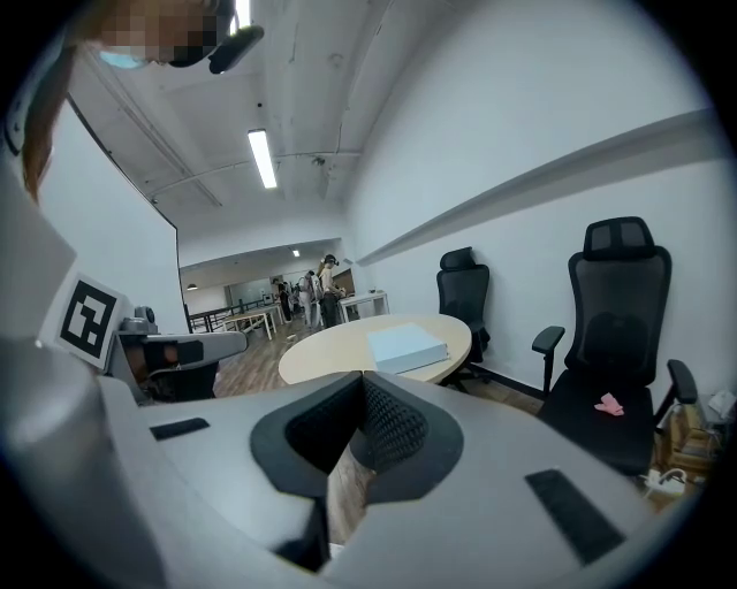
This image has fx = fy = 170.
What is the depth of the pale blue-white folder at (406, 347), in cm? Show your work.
Actual size ≈ 24.5 cm
Edge pixels: (373, 355), (443, 340)
Apparent size = √((443 - 373)² + (355 - 340)²) = 72 px
Depth = focal length · actual size / apparent size = 170 · 24.5 / 72 = 57.8 cm
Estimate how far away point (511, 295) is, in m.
0.99
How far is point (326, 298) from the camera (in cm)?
278.9
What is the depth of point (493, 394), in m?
1.05
